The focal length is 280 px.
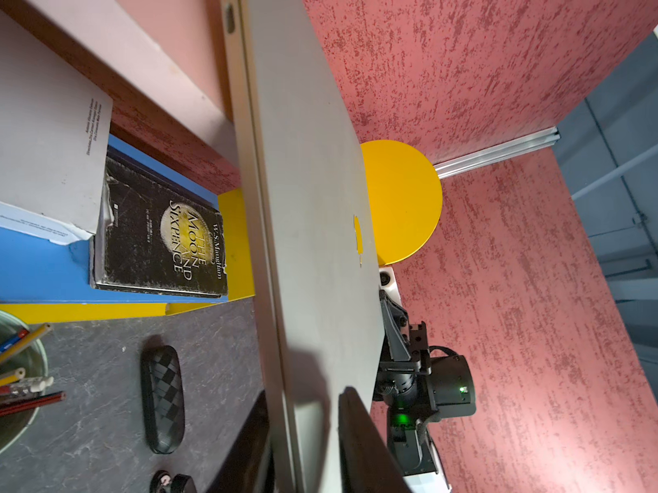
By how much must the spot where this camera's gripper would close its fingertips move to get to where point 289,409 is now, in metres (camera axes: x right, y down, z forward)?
(-0.002, -0.014, -0.030)

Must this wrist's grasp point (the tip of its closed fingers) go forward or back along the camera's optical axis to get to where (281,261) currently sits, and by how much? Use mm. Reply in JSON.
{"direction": "back", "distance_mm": 25}

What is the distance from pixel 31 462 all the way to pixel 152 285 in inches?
9.21

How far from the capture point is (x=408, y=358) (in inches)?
13.12

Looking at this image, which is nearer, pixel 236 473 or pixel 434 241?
pixel 236 473

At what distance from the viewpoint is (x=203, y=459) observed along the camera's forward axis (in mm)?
544

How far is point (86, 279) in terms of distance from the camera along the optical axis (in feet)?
0.883

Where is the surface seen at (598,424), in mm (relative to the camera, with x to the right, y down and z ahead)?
(630, 392, 703)

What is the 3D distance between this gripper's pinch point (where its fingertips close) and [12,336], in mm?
268

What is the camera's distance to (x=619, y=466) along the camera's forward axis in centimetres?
68.4

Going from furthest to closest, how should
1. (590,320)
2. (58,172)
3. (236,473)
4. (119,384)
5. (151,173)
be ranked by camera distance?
1. (590,320)
2. (119,384)
3. (151,173)
4. (58,172)
5. (236,473)

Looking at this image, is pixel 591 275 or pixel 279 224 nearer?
pixel 279 224

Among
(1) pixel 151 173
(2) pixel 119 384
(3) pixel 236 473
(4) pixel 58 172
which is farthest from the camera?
(2) pixel 119 384

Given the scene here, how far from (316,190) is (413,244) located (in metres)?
0.352

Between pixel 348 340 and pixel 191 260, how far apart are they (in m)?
0.345

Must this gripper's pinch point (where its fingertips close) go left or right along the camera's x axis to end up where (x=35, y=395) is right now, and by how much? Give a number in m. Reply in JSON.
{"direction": "left", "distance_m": 0.230}

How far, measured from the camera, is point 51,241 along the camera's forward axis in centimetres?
24.4

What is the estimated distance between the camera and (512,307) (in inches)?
30.57

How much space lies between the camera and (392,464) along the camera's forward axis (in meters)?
0.064

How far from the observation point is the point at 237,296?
49.8cm

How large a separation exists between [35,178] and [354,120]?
0.471 metres

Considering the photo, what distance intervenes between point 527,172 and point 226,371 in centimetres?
95.3

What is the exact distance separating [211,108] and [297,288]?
0.166 feet

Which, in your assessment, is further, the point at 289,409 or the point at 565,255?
the point at 565,255

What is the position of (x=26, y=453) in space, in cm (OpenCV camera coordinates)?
(-35.2, 22.6, 29.6)

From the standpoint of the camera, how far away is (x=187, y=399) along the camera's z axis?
0.539 m

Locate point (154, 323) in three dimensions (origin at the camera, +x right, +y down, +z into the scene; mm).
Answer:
(-331, 136, 502)
